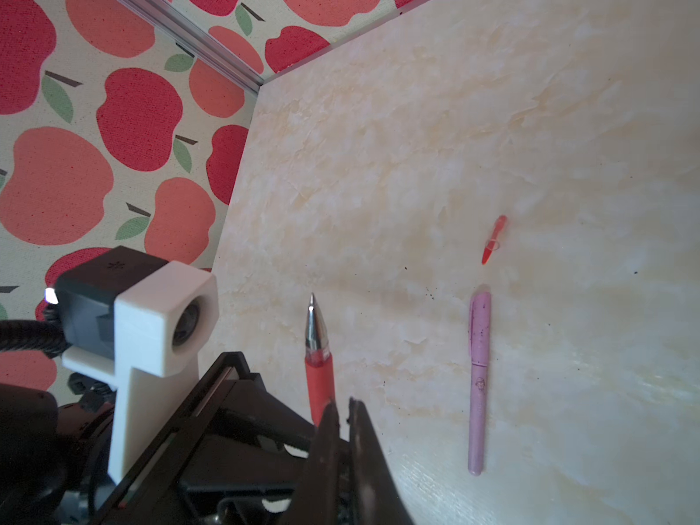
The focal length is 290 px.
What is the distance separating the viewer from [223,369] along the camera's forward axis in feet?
0.60

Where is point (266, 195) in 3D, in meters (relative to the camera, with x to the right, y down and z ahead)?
(-0.159, -0.121, 0.552)

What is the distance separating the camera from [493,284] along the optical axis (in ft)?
0.88

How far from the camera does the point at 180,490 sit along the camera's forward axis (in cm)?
12.1

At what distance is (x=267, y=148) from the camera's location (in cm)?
59.0

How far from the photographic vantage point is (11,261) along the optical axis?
18.19 inches

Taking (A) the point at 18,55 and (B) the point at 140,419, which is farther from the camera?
(A) the point at 18,55

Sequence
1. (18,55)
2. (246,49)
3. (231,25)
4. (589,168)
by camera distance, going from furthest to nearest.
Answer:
(246,49), (231,25), (18,55), (589,168)

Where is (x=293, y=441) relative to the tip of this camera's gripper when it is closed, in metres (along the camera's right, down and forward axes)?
(-0.024, 0.033, 0.046)

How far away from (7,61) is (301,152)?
46.5 centimetres

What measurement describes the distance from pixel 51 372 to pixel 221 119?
574 millimetres

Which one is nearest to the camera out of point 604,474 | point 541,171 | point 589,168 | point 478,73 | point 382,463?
point 382,463

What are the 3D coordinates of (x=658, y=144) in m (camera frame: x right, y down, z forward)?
(0.222, -0.080, 0.214)

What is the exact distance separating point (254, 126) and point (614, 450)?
2.347 ft

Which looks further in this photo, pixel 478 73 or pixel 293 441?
pixel 478 73

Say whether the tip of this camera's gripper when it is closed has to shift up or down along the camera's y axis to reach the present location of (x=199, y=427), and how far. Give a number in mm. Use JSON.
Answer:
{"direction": "down", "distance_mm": 26}

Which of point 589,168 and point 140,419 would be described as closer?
point 140,419

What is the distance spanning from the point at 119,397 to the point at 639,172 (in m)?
0.34

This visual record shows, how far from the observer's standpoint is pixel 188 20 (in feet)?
1.88

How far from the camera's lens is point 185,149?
0.63 m

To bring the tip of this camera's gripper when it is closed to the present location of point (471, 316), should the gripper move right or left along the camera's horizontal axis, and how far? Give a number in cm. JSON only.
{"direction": "right", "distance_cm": 11.3}

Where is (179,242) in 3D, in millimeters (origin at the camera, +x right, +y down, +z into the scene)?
(-381, -44, 645)

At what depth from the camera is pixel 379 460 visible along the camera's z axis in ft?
0.23

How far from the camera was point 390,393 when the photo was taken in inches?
12.37

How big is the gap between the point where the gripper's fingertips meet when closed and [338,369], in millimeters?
279

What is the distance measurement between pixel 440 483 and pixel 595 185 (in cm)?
26.6

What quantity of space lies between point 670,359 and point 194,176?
2.486ft
